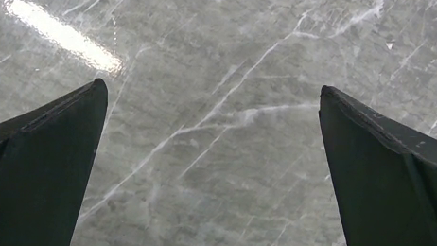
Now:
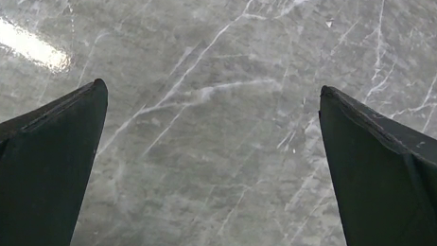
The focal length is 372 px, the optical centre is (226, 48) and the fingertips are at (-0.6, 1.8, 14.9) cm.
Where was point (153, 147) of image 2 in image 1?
[190, 170]
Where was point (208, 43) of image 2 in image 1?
[254, 62]
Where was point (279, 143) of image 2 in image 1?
[327, 175]
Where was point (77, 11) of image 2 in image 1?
[120, 24]
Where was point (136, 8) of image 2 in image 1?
[180, 23]
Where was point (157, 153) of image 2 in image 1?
[194, 177]
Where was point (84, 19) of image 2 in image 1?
[127, 32]
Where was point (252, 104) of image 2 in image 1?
[299, 130]
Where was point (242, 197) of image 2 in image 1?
[283, 232]
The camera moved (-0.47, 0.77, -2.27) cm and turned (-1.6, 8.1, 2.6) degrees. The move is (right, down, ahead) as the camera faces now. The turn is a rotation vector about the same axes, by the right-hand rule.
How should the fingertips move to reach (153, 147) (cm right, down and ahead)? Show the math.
Match in image 1: (190, 170)
Lens distortion: small
With the camera's turn undone = (190, 170) rotated by (1.6, -8.1, -2.6) degrees = (142, 164)
Parallax in y = 164 - 147 = 17 px
Pixels from centre = 164 - 48 = 116 px
Depth = (focal length * move down - pixels from centre * move ahead) / parallax = (372 * 0.77 - 116 * (-2.27)) / 17 = (286.44 - (-263.32)) / 17 = 549.76 / 17 = 32.3 cm
Right of the camera = (x - centre x) * depth / focal length = (153 - 226) * 32.3 / 372 = -6.3 cm
Down from the camera = (y - centre y) * depth / focal length = (147 - 48) * 32.3 / 372 = 8.6 cm
Offset = (right, down, depth) - fingertips = (-6.3, 8.6, 32.3) - (-0.6, 1.8, 14.9) = (-5.7, 6.8, 17.4) cm
Between the fingers? no
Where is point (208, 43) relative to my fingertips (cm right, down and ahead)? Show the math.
Match in image 1: (254, 62)
Lens distortion: small
With the camera's turn undone = (254, 62) rotated by (1.6, -8.1, -2.6) degrees = (202, 51)
Parallax in y = 51 - 43 = 8 px, too small to triangulate
Estimated depth: about 36.8 cm
Right of the camera = (x - centre x) * depth / focal length = (208 - 226) * 36.8 / 372 = -1.8 cm
Down from the camera = (y - centre y) * depth / focal length = (43 - 48) * 36.8 / 372 = -0.5 cm
Offset = (right, down, depth) - fingertips = (-1.8, -0.5, 36.8) - (-0.6, 1.8, 14.9) = (-1.2, -2.3, 21.9) cm
Between the fingers? no
